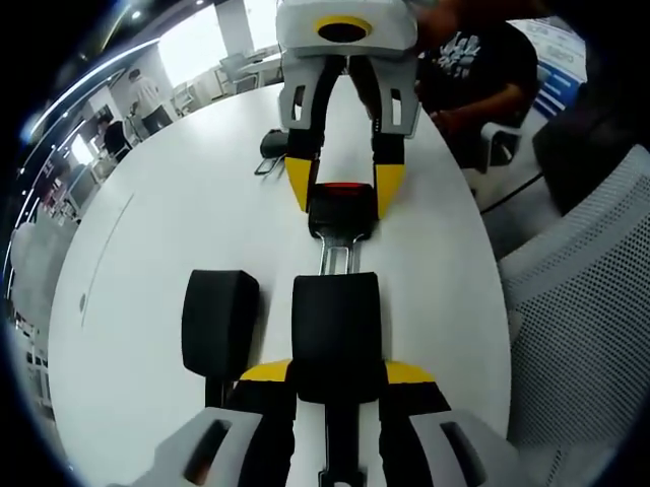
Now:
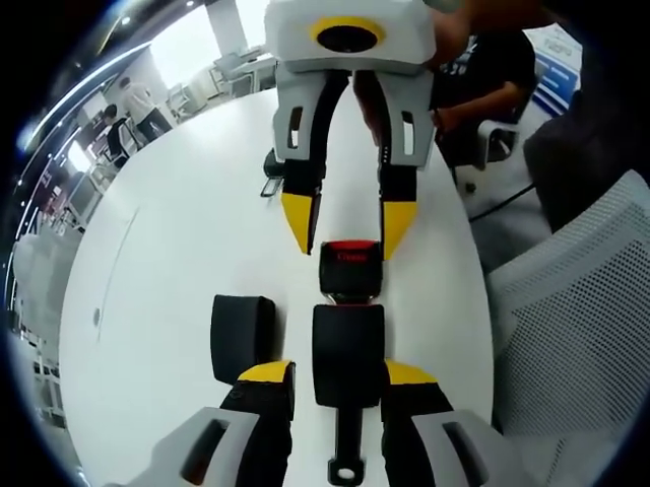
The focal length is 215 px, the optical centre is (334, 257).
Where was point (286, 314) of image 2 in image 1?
[272, 294]
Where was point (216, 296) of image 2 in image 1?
[194, 271]
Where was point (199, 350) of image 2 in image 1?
[175, 334]
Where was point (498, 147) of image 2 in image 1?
[500, 152]
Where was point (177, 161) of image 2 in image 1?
[176, 149]
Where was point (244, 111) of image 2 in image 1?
[246, 103]
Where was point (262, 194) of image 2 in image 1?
[257, 172]
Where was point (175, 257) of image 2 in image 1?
[162, 237]
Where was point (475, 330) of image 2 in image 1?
[487, 319]
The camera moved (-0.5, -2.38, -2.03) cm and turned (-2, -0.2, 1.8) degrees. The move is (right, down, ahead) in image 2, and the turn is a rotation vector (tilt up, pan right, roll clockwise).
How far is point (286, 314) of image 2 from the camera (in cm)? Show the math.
Same point in image 1: (272, 294)
Lens distortion: small
With the camera's turn undone = (272, 294) rotated by (2, 0.2, -1.8) degrees = (274, 288)
Disparity in y = 288 - 314 = -26 px
Pixels from centre = 288 - 257 = 31 px
Depth = (focal length * move down - pixels from centre * move ahead) / disparity = (215 * (-2.38) - 31 * (-2.03)) / (-26) = (-511.7 - (-62.93)) / (-26) = -448.77 / (-26) = 17.3 cm
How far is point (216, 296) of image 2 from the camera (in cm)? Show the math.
Same point in image 1: (194, 271)
Lens distortion: too large to triangulate
Estimated depth ≈ 15.6 cm
